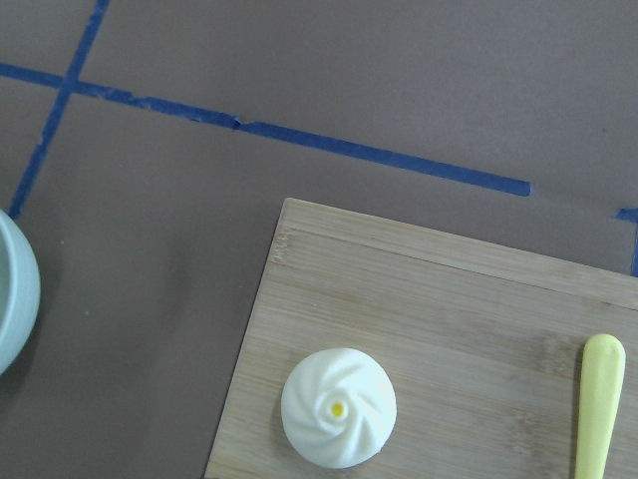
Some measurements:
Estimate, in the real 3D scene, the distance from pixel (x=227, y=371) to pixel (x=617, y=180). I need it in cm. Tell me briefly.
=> Best guess: 27.2 centimeters.
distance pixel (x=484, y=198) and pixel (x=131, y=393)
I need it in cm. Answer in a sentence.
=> I get 25.1 centimeters.
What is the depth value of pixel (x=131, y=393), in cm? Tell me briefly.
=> Depth: 28.0 centimeters.
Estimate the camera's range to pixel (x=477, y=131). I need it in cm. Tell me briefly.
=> 30.4 centimeters, roughly.
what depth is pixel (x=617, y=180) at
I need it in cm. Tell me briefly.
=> About 29.1 centimeters.
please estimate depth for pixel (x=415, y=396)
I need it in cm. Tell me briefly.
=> 25.6 centimeters, roughly.
